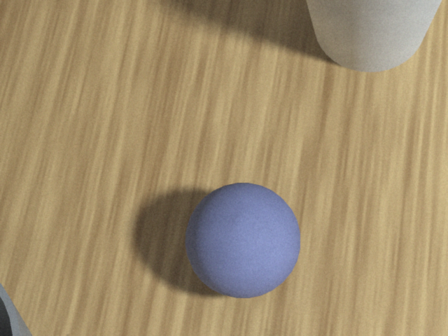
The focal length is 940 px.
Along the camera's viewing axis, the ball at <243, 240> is 43.6 centimeters out.
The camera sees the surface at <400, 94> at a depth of 52.0 centimeters.
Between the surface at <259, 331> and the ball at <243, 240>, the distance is 6.3 centimeters.
